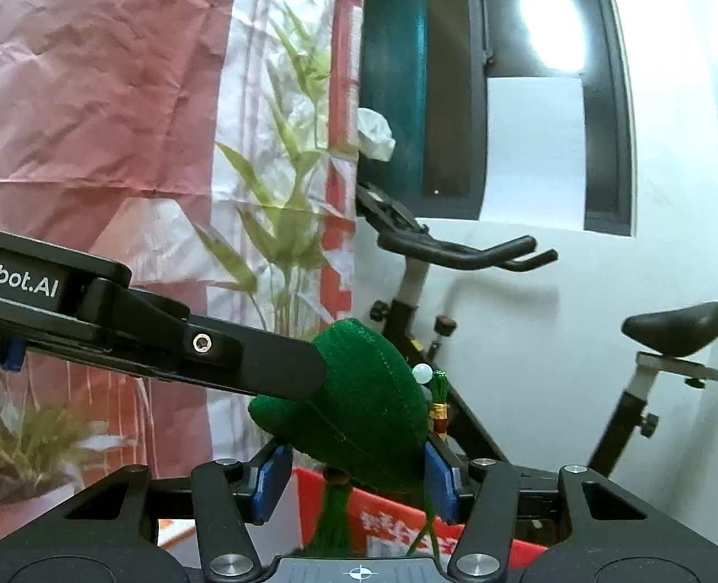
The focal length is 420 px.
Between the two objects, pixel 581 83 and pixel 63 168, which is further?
pixel 581 83

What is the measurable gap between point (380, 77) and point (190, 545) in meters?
1.723

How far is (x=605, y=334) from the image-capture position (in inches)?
39.33

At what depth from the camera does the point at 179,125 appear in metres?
0.545

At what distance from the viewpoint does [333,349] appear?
12.6 cm

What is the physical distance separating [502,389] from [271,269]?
2.553 ft

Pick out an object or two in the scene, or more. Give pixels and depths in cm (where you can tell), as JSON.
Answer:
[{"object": "red box", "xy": [387, 518], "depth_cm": 38.1}, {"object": "hanging green tassel", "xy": [331, 518]}, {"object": "small white bead", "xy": [422, 373]}, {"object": "floral cloth", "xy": [96, 121], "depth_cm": 43.2}]

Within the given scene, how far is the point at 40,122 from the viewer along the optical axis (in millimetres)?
364

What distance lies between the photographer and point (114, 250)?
0.484 metres

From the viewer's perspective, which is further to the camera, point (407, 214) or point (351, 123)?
point (407, 214)

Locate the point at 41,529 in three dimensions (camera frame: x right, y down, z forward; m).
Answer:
(-0.057, 0.040, 0.049)

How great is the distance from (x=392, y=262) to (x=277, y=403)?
3.909 feet

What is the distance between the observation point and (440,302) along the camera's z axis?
1.269 meters

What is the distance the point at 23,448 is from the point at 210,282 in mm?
378

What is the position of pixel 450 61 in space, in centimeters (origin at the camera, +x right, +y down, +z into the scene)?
(34.4, -89.3, 140.5)

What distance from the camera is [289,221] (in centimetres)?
76.5

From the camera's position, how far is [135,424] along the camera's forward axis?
52.7 centimetres

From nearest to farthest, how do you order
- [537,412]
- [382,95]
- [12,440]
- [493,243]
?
[12,440] → [537,412] → [493,243] → [382,95]
